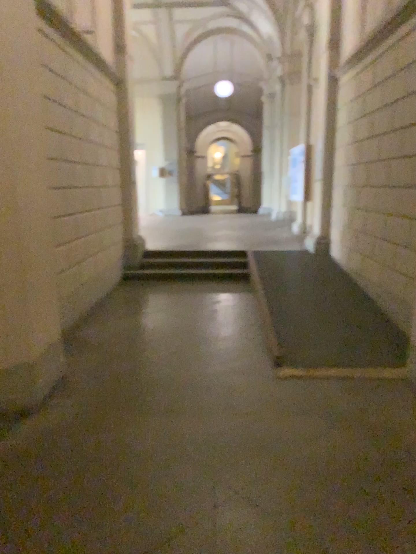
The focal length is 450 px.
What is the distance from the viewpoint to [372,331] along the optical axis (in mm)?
4402

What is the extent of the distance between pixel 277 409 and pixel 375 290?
2367 mm

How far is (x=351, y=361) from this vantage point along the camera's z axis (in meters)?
3.82

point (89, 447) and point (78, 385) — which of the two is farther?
point (78, 385)

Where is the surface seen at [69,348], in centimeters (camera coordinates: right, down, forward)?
(-129, 73, 425)

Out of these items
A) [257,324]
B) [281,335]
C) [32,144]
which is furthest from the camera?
[257,324]

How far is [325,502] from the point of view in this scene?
2168mm

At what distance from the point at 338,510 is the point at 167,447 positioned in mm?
999

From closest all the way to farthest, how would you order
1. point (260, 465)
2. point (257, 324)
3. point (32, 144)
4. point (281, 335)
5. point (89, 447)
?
1. point (260, 465)
2. point (89, 447)
3. point (32, 144)
4. point (281, 335)
5. point (257, 324)

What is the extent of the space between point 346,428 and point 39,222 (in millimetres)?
2514

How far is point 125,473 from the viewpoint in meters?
2.39

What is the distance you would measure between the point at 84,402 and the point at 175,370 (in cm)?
83

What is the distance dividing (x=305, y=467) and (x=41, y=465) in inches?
56.4

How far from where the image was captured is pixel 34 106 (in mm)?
3361

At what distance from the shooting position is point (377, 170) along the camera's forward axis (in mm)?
4742

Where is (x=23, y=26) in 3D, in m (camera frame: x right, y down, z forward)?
(-1.20, -1.61, 2.97)

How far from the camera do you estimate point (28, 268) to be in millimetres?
3082

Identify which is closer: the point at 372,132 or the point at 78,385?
the point at 78,385

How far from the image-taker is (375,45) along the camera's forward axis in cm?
485

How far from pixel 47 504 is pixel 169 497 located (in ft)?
1.89

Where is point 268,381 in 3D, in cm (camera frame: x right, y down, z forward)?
(48, 86, 353)

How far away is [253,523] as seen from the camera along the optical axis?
2033 mm
